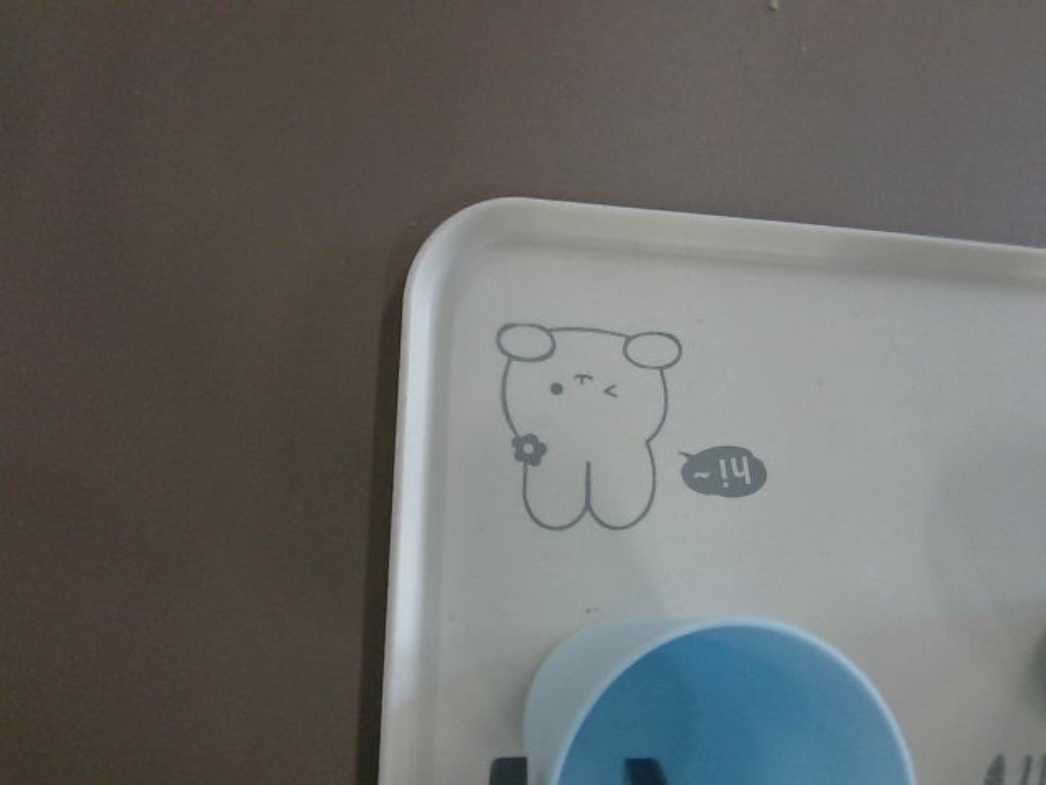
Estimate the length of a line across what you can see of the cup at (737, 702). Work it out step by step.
Physical size ≈ 9.5 cm
Opposite edges: (527, 702), (883, 702)
Size in pixels = 883 − 527 = 356 px
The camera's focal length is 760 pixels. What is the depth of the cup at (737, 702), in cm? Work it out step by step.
Distance = focal length × physical size ÷ size in pixels = 760 × 9.5 ÷ 356 = 20.3 cm
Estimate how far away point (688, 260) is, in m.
0.251
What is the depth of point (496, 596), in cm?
22.5
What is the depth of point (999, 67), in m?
0.286
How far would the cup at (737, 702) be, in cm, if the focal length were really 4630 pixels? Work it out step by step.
Distance = focal length × physical size ÷ size in pixels = 4630 × 9.5 ÷ 356 = 123.6 cm
